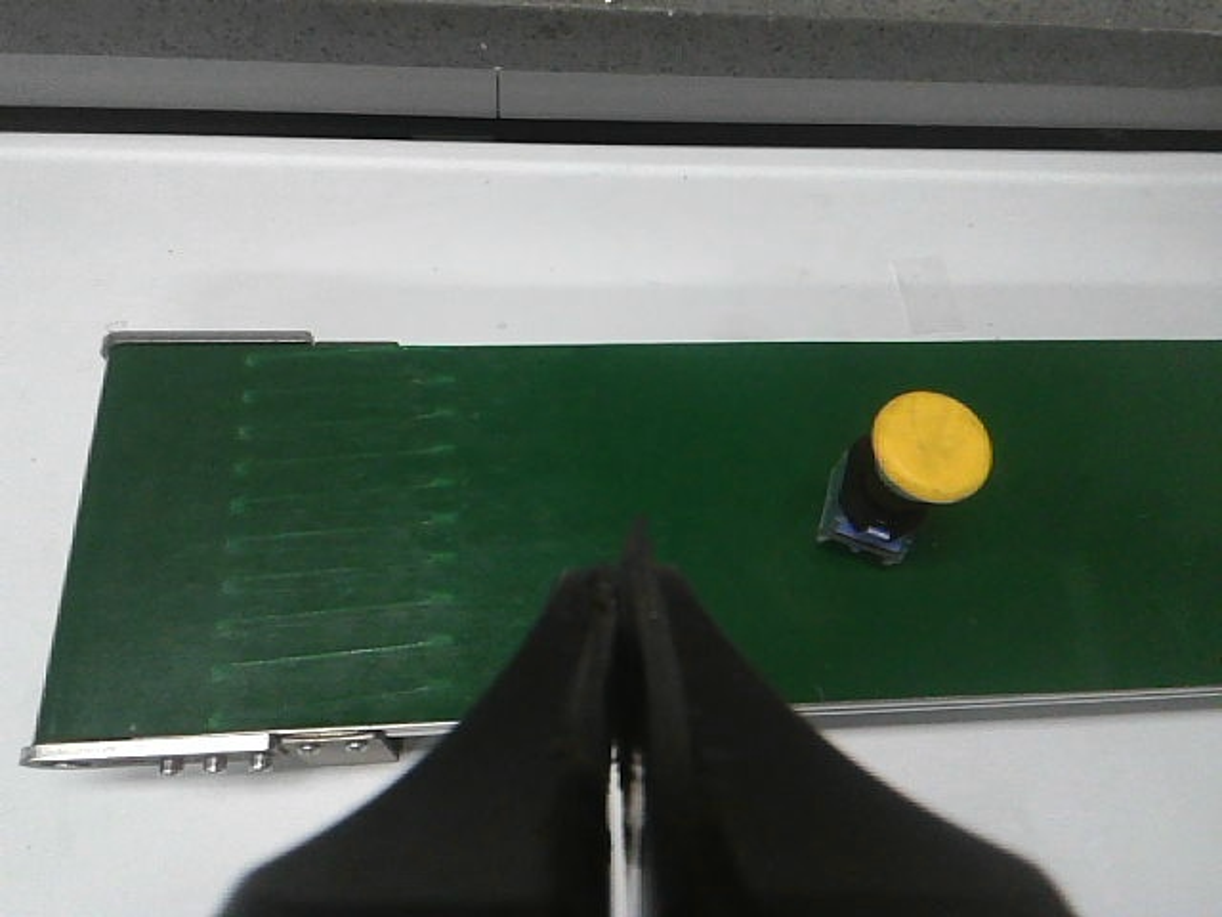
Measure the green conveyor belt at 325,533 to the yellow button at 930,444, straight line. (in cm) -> That's roughly 21.5 cm.
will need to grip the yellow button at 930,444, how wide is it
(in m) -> Roughly 0.037 m.
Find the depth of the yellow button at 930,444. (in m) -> The yellow button at 930,444 sits about 0.308 m away.
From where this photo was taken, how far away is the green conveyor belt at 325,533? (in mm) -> It's 343 mm away.
